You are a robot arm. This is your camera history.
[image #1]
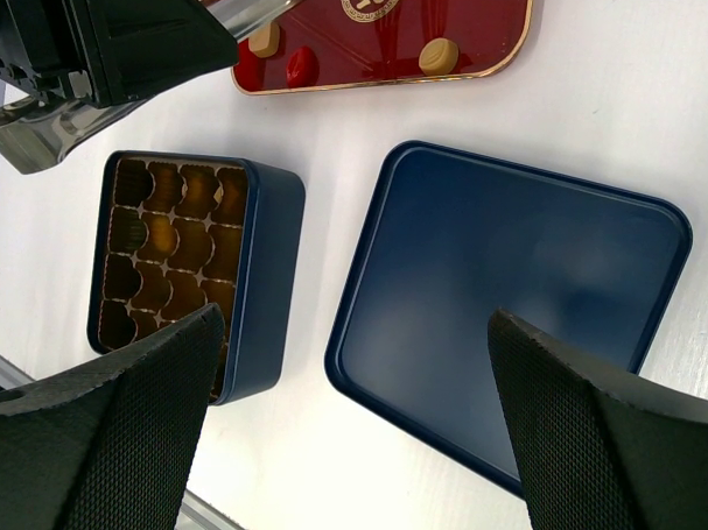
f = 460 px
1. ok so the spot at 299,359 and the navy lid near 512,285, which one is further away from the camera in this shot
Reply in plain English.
Between the spot at 299,359 and the navy lid near 512,285, the one lying at greater depth is the spot at 299,359.
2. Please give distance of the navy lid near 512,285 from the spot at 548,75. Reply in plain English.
In the real scene, the navy lid near 512,285 and the spot at 548,75 are separated by 0.128 meters, point to point.
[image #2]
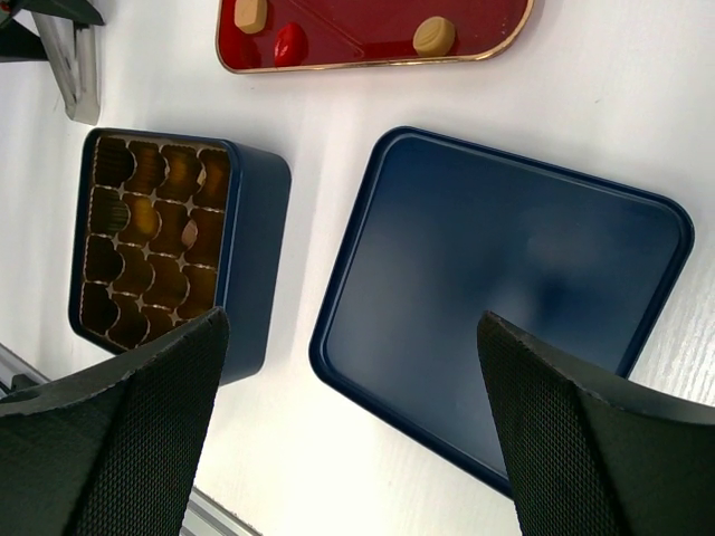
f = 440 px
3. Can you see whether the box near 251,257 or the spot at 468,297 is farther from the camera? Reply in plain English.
Depth comparison of the box near 251,257 and the spot at 468,297: the farther is the box near 251,257.
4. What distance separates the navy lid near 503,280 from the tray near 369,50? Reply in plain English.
The distance separating the navy lid near 503,280 and the tray near 369,50 is roughly 0.179 meters.
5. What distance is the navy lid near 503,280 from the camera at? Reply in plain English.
From where the picture was taken, the navy lid near 503,280 is about 0.260 meters away.
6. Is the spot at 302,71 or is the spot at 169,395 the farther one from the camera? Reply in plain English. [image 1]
Of the spot at 302,71 and the spot at 169,395, the more remote from the camera is the spot at 302,71.
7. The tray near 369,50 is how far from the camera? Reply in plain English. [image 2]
From the look of it, the tray near 369,50 is 0.298 meters from the camera.
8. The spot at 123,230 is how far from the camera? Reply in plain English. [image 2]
The spot at 123,230 sits 0.367 meters from the camera.
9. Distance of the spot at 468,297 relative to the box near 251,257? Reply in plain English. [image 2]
distance from the box near 251,257 to the spot at 468,297 is roughly 0.154 meters
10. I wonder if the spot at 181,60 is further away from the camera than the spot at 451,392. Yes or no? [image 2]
Yes
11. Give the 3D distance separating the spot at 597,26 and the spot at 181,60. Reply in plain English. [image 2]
The straight-line distance between the spot at 597,26 and the spot at 181,60 is 0.336 meters.
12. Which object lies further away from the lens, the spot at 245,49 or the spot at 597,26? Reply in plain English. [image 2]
Of the spot at 245,49 and the spot at 597,26, the more distant from the viewpoint is the spot at 245,49.
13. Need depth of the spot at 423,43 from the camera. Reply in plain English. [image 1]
The z-distance from the camera to the spot at 423,43 is 0.308 meters.
